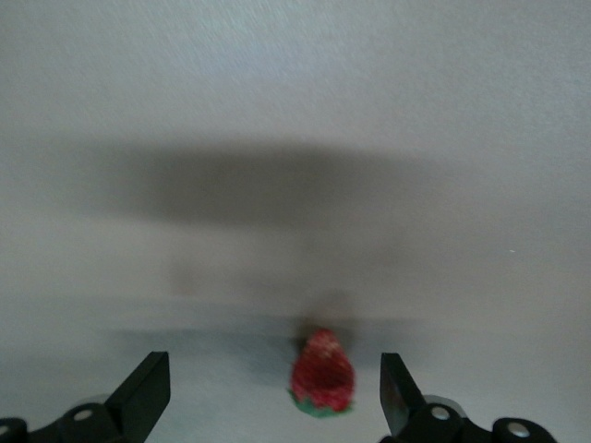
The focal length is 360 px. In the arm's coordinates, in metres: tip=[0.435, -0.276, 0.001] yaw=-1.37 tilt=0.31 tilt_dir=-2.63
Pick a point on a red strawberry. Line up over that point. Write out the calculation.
Red strawberry: pixel (323, 374)
Where the gripper would land: (275, 351)
Error right in the image ≈ 0.021 m
Error up in the image ≈ 0.002 m
Image right, in the arm's axes = (cos(yaw), sin(yaw)) = (cos(-1.37), sin(-1.37)) = (0.199, -0.980)
Image up, in the arm's axes = (-sin(yaw), cos(yaw)) = (0.980, 0.199)
Move = error right × image right + error up × image up = 0.021 × (0.199, -0.980) + 0.002 × (0.980, 0.199) = (0.006, -0.020) m
Target = tip + move = (0.435, -0.276) + (0.006, -0.020) = (0.441, -0.296) m
Distance to move = √(0.006² + (-0.020)²) = 0.021 m
Lined up before the move (within 0.02 m)? 0.021 ≥ 0.02, so no
